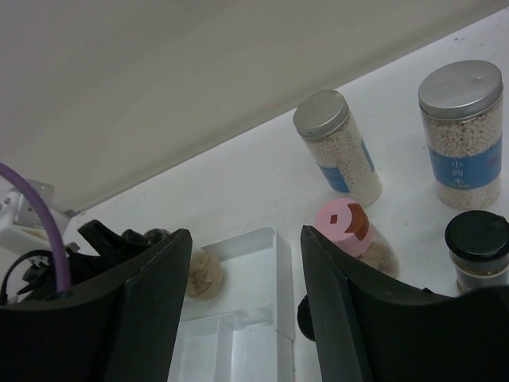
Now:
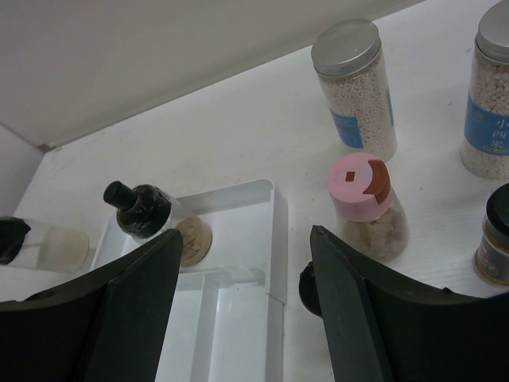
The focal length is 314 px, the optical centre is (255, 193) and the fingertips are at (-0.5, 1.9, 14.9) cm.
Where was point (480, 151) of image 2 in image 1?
[448, 187]
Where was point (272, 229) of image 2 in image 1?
[276, 271]
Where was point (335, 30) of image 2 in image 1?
[311, 100]
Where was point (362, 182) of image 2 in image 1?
[344, 222]
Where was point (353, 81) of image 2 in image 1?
[330, 139]
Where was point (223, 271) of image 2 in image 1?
[236, 314]
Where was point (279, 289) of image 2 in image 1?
[287, 326]
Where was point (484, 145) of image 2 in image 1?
[449, 182]
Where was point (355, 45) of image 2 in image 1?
[327, 112]
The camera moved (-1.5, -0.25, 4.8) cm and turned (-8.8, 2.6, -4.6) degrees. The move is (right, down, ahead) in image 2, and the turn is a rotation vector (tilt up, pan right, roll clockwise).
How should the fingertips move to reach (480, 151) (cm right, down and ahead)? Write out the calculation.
In image 1: (448, 187)
Lens distortion: small
Corrected for the turn = (448, 187) rotated by (8.8, -2.6, 4.6) degrees = (433, 154)
Disparity in x = 433 - 480 = -47 px
Pixels from centre = 433 - 255 = 178 px
Depth = (focal length × move right - pixels from centre × move ahead) / disparity = (314 × (-1.5) - 178 × 4.8) / (-47) = (-471 - 854.4) / (-47) = -1325.4 / (-47) = 28.2 cm
Right of the camera ≈ 20.5 cm
Down from the camera ≈ -3.8 cm
From the fingertips = (right, down, depth) - fingertips = (20.5, -3.8, 28.2) - (-0.5, 1.9, 14.9) = (21.0, -5.7, 13.3) cm
Would closing now pinch that exact spot? no
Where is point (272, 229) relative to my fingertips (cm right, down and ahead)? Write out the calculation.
In image 1: (276, 271)
Lens distortion: small
Corrected for the turn = (276, 271) rotated by (8.8, -2.6, 4.6) degrees = (257, 222)
Disparity in x = 257 - 272 = -15 px
Pixels from centre = 257 - 255 = 2 px
Depth = (focal length × move right - pixels from centre × move ahead) / disparity = (314 × (-1.5) - 2 × 4.8) / (-15) = (-471 - 9.6) / (-15) = -480.6 / (-15) = 32.0 cm
Right of the camera = (x - centre x) × depth / focal length = (272 - 255) × 32.0 / 314 = 1.7 cm
Down from the camera = (y - centre y) × depth / focal length = (229 - 193) × 32.0 / 314 = 3.7 cm
From the fingertips = (right, down, depth) - fingertips = (1.7, 3.7, 32.0) - (-0.5, 1.9, 14.9) = (2.2, 1.8, 17.1) cm
Would closing now pinch that exact spot? no
